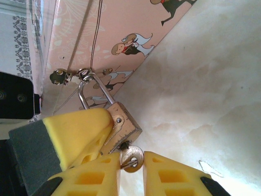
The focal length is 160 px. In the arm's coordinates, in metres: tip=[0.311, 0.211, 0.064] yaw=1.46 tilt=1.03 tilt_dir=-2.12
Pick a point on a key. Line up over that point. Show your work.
Key: pixel (132, 157)
Going straight down, the gripper lands at: (131, 160)
Gap right in the image: about 0.002 m
Gap up in the image: about 0.002 m
Image right, in the arm's axes = (cos(yaw), sin(yaw)) = (cos(1.46), sin(1.46)) = (0.111, 0.994)
Image up, in the arm's axes = (-sin(yaw), cos(yaw)) = (-0.994, 0.111)
Move = gap right * image right + gap up * image up = 0.002 * (0.111, 0.994) + 0.002 * (-0.994, 0.111) = (-0.002, 0.002) m
Goal = tip + move = (0.311, 0.211) + (-0.002, 0.002) = (0.309, 0.213) m
Distance to move = sqrt((-0.002)^2 + 0.002^2) = 0.003 m
Lined up to begin with (within 0.02 m)? 0.003 < 0.02, so yes
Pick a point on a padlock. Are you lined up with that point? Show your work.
Padlock: pixel (122, 126)
Going straight down, the gripper lands at: (131, 160)
Gap right in the image: about -0.009 m
Gap up in the image: about 0.018 m
Image right, in the arm's axes = (cos(yaw), sin(yaw)) = (cos(1.46), sin(1.46)) = (0.111, 0.994)
Image up, in the arm's axes = (-sin(yaw), cos(yaw)) = (-0.994, 0.111)
Move = gap right * image right + gap up * image up = -0.009 * (0.111, 0.994) + 0.018 * (-0.994, 0.111) = (-0.019, -0.007) m
Goal = tip + move = (0.311, 0.211) + (-0.019, -0.007) = (0.292, 0.204) m
Distance to move = sqrt((-0.019)^2 + (-0.007)^2) = 0.02025 m
Lined up (within 0.02 m)? 0.02025 >= 0.02, so no
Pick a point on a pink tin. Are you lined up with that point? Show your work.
Pink tin: pixel (102, 41)
Going straight down, the gripper lands at: (131, 160)
Gap right in the image: about -0.035 m
Gap up in the image: about 0.076 m
Image right, in the arm's axes = (cos(yaw), sin(yaw)) = (cos(1.46), sin(1.46)) = (0.111, 0.994)
Image up, in the arm's axes = (-sin(yaw), cos(yaw)) = (-0.994, 0.111)
Move = gap right * image right + gap up * image up = -0.035 * (0.111, 0.994) + 0.076 * (-0.994, 0.111) = (-0.079, -0.026) m
Goal = tip + move = (0.311, 0.211) + (-0.079, -0.026) = (0.232, 0.185) m
Distance to move = sqrt((-0.079)^2 + (-0.026)^2) = 0.083 m
Lined up (within 0.02 m)? 0.083 >= 0.02, so no
